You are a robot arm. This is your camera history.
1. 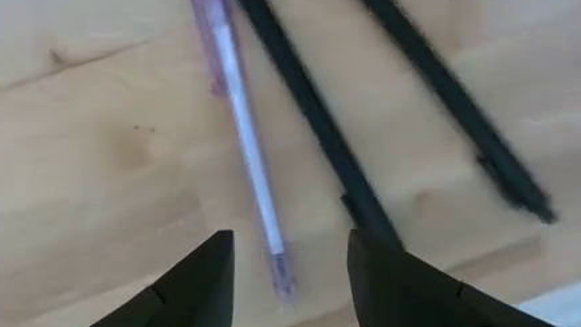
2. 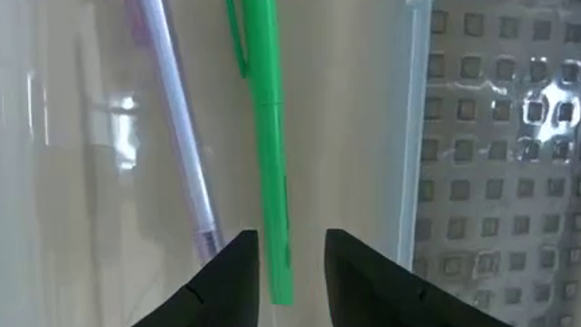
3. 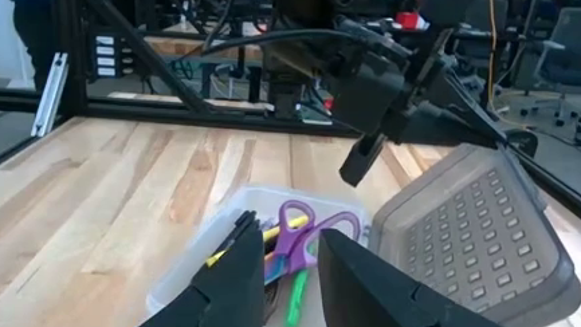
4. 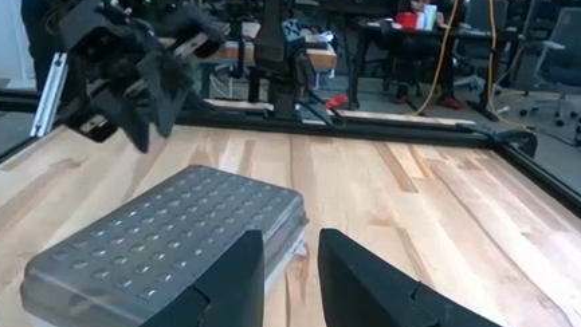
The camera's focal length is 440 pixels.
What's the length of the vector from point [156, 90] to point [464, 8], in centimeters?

My estimate is 349.4 cm.

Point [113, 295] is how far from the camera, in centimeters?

The camera is 23.9 cm from point [113, 295].

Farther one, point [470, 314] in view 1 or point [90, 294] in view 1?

Point [90, 294] in view 1.

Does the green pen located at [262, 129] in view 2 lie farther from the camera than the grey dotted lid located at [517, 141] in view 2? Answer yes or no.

no

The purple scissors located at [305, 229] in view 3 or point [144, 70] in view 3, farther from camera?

Point [144, 70] in view 3 sits farther back.

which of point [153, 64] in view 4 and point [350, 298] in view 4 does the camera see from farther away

Point [153, 64] in view 4 lies farther out.

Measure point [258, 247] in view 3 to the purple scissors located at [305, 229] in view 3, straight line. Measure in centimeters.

I get 28.5 cm.

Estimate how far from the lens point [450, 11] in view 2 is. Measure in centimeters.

Its depth is about 18.2 cm.

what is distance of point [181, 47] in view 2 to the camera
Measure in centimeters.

The camera is 15.4 cm from point [181, 47] in view 2.

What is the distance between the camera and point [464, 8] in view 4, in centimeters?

339.9 cm from the camera.

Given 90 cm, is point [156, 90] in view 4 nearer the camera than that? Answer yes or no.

yes

